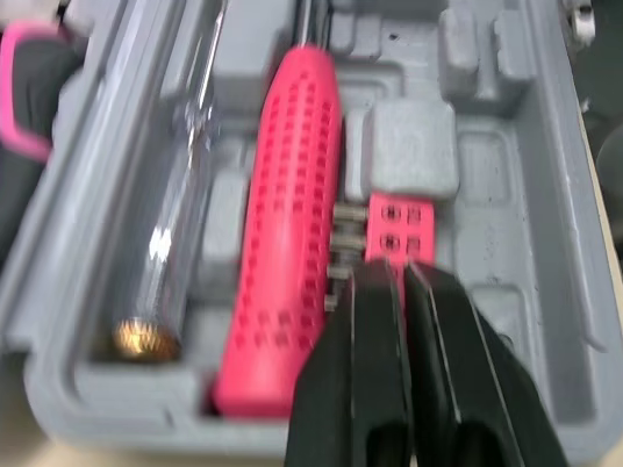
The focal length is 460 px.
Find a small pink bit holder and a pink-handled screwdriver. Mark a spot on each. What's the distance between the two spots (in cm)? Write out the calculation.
Small pink bit holder: at (395, 227), depth ≈ 11.1 cm
Pink-handled screwdriver: at (286, 221), depth ≈ 10.8 cm
Difference in the image plane ≈ 2.6 cm
Depth difference = 11.1 - 10.8 = 0.3 cm
Distance = sqrt(difference in the image plane^2 + depth difference^2) = sqrt(2.6^2 + 0.3^2) = 2.6 cm
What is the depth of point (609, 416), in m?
0.095
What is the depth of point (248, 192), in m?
0.121
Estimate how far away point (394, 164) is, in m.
0.114
